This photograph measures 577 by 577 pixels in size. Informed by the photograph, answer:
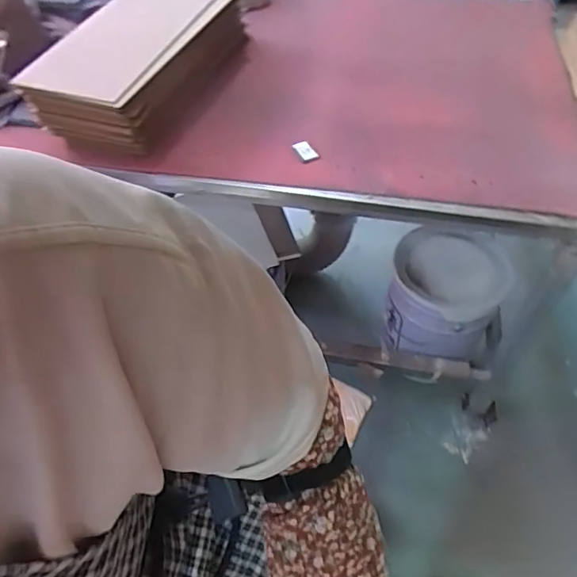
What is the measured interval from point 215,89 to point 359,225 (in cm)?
78.9

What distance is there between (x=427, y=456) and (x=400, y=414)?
0.125 m

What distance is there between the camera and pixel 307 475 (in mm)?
385

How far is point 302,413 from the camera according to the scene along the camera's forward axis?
1.098ft

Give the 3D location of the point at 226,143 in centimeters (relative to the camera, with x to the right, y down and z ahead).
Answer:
(-13.7, -32.0, 112.7)

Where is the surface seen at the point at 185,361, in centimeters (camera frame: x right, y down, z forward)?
(-4.8, 3.4, 24.1)

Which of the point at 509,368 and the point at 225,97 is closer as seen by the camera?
the point at 225,97

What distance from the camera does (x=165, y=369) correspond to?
0.242 metres

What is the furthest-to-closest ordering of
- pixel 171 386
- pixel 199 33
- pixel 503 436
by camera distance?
pixel 503 436 → pixel 199 33 → pixel 171 386

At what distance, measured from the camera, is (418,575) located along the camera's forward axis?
3.824 ft

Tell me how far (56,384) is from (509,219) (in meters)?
0.850

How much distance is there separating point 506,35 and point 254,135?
23.58 inches

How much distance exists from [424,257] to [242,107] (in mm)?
614

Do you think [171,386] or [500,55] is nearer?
[171,386]

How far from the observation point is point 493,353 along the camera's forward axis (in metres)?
1.365

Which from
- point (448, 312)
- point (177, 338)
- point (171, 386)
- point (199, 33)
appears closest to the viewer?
point (177, 338)

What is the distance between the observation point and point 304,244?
1719 millimetres

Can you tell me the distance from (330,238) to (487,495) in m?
0.848

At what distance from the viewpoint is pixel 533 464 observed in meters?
1.304

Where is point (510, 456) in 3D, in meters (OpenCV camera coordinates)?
(0.574, 0.435, 1.322)

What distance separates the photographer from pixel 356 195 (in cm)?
92.5

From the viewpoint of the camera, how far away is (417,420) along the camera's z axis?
53.83 inches

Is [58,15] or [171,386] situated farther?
[58,15]
